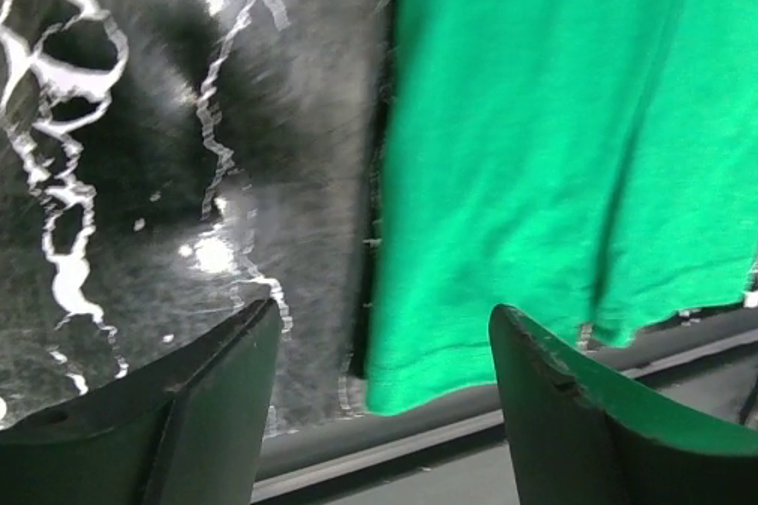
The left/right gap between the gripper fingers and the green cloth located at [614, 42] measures eight centimetres to the right.
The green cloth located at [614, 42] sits twenty centimetres from the camera.
